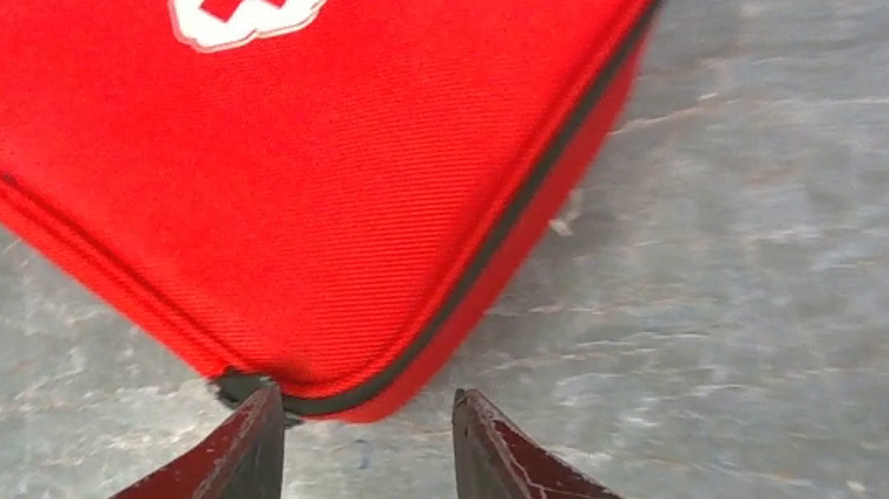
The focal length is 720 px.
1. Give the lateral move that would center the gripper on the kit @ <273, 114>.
It comes to 3.2 centimetres left.
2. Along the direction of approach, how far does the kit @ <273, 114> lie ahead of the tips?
Estimated 12.1 centimetres.
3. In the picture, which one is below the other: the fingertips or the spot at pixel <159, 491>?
In the picture, the spot at pixel <159, 491> is below the fingertips.
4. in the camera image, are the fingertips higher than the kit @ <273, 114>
No.
